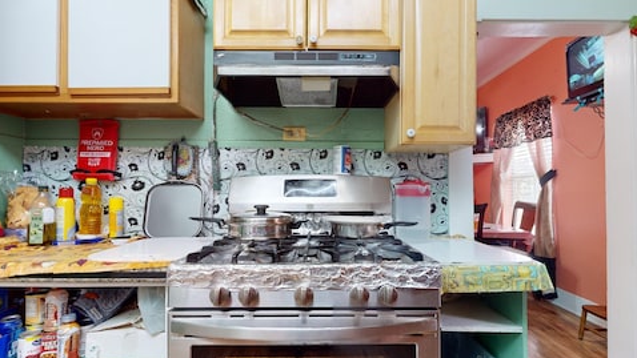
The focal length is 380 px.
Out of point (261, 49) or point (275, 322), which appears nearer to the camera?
point (275, 322)

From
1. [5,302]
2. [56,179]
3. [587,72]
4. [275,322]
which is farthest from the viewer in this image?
[587,72]

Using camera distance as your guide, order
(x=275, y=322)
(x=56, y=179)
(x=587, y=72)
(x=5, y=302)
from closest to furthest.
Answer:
(x=275, y=322) < (x=5, y=302) < (x=56, y=179) < (x=587, y=72)

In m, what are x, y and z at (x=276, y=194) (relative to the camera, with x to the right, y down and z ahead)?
(-0.19, 0.07, 1.71)

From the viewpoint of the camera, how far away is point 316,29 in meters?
1.52

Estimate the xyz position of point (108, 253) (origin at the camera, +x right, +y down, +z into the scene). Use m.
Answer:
(-0.73, 0.26, 1.32)

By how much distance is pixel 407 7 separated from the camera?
1521mm

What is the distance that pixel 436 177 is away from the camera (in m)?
1.87

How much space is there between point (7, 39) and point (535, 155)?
467 centimetres

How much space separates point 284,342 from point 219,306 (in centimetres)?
21

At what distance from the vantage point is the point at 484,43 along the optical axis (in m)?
4.18

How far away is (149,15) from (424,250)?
4.66ft

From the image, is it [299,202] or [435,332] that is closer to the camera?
[435,332]

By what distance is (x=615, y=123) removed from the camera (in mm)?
1938

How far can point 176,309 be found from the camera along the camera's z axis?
1068mm

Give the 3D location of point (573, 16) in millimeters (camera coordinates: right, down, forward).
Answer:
(1232, -784, 1838)

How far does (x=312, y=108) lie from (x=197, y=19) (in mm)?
661

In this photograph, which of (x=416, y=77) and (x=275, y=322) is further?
(x=416, y=77)

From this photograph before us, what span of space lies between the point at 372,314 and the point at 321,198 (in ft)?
2.32

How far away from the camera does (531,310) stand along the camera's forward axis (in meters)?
3.62

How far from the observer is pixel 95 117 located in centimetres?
181

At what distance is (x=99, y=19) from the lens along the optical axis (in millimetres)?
1512

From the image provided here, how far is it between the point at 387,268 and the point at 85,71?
4.52 feet
